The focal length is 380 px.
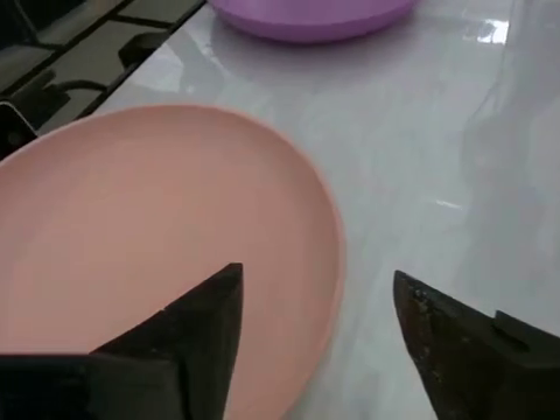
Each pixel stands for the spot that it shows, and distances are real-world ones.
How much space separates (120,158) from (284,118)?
0.108 m

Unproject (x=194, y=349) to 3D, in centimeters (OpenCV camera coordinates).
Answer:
(-1.5, 2.4, 6.5)

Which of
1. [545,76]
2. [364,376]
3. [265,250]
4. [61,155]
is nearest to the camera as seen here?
[364,376]

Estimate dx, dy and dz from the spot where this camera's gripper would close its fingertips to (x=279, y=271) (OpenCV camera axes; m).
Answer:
(-0.010, 0.010, 0.070)

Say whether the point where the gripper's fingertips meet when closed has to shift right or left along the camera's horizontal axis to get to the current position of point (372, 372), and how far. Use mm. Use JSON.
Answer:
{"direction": "right", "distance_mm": 29}

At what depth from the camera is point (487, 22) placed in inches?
11.91

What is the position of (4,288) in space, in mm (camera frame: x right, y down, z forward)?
(-136, 39, 183)

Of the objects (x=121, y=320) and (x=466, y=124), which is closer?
(x=121, y=320)

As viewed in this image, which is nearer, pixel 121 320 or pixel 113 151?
pixel 121 320

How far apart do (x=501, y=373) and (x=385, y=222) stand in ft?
0.470

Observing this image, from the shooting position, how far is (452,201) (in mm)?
206

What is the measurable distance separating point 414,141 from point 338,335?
0.131m

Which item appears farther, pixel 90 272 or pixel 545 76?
pixel 545 76

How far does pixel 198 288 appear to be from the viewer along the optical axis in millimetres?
88

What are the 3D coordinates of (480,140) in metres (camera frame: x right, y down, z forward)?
(0.121, -0.042, 0.229)

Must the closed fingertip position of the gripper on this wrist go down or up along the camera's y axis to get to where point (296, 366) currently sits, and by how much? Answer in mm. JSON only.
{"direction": "down", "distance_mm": 42}

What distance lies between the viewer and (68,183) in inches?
8.58

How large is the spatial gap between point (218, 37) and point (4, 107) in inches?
7.05

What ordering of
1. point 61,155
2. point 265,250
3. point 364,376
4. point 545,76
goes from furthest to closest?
point 545,76
point 61,155
point 265,250
point 364,376

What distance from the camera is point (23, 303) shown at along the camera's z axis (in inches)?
7.17

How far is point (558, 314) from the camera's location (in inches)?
6.50

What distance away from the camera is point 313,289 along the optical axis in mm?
165

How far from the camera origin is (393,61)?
0.283m

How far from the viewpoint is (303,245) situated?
18.1 centimetres

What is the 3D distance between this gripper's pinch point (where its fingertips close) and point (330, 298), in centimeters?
5.3

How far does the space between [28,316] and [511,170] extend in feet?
0.869
